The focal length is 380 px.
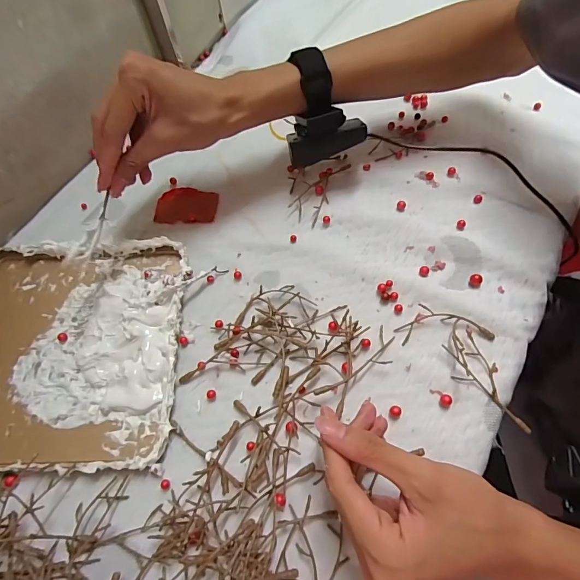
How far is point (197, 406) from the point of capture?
29.8 cm

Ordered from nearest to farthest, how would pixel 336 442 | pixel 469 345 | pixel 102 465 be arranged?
pixel 336 442
pixel 102 465
pixel 469 345

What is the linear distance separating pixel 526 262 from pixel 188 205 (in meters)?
0.315

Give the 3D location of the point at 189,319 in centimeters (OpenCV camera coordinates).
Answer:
(-8.7, 2.5, 33.2)

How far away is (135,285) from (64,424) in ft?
0.400

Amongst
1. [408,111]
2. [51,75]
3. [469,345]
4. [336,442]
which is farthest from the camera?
[408,111]

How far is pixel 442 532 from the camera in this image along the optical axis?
0.202 m

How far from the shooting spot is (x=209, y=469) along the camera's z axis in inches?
10.25

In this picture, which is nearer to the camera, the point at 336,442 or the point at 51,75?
the point at 336,442

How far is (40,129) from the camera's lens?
389 mm

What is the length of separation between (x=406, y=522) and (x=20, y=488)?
0.872ft

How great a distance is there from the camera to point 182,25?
0.492m

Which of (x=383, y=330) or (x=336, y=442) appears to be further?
(x=383, y=330)

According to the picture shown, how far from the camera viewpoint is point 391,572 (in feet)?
0.619

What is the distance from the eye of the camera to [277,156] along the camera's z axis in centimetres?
40.6

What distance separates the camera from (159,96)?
28.3cm

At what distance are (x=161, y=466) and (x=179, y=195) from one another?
9.85 inches

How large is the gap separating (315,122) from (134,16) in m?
0.254

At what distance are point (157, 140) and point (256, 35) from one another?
0.996 feet

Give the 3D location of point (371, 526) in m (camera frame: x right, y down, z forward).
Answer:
(0.042, 0.123, 0.200)

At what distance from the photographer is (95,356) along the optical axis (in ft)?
1.021

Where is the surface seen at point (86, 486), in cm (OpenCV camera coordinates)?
(-14.7, 14.2, 27.8)

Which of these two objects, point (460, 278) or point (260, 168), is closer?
point (460, 278)
